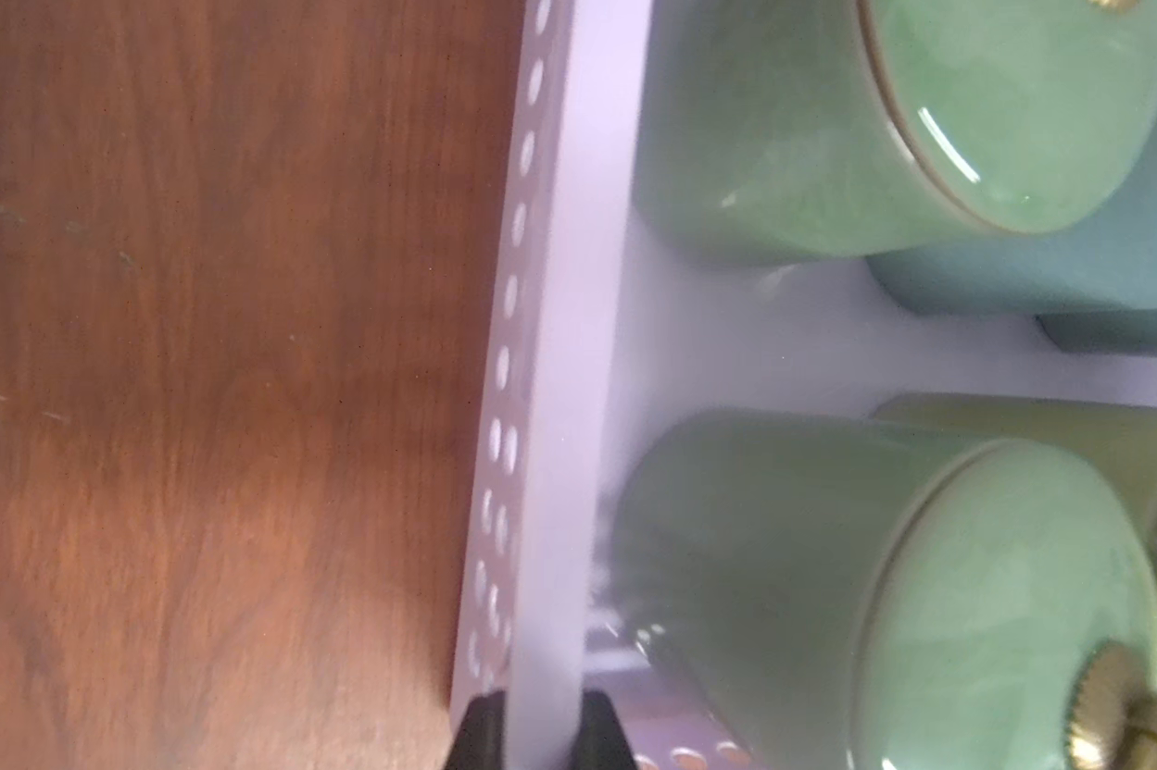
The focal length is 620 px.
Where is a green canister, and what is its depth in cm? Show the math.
Pixel: (890, 589)
Edge pixels: (771, 768), (1065, 452)
Apparent span = sqrt((1065 - 771)^2 + (768 - 452)^2) = 432 px
Physical span: about 7.4 cm
Distance = focal length * physical span / apparent span = 620 * 7.4 / 432 = 10.6 cm
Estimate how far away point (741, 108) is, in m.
0.117
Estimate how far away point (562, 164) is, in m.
0.075
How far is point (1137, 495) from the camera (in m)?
0.129
